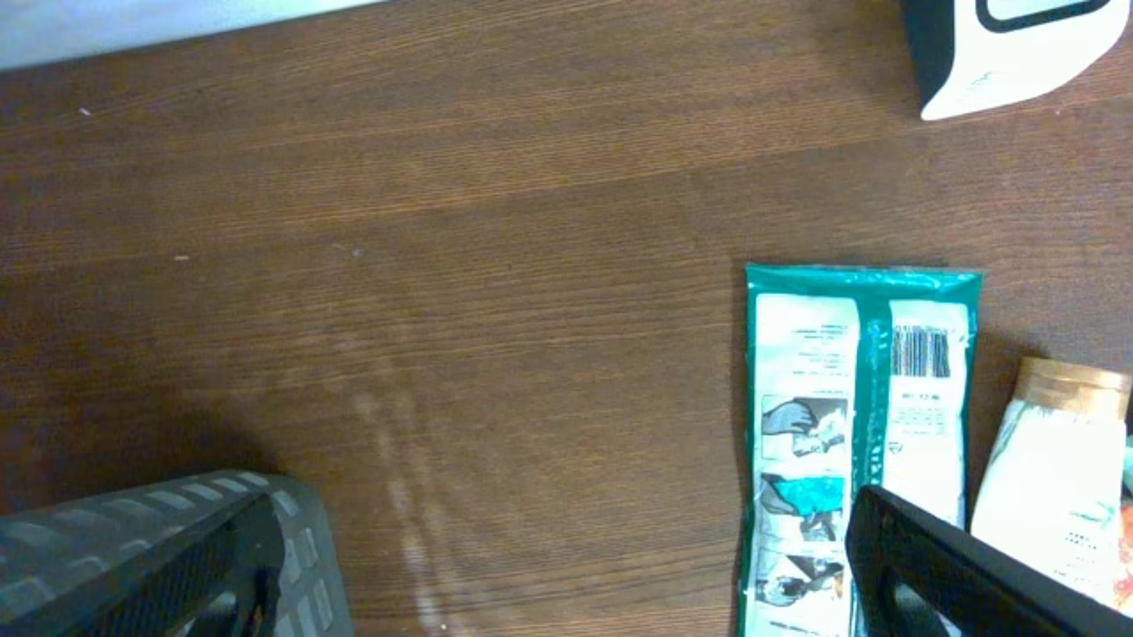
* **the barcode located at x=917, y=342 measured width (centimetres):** 3.3
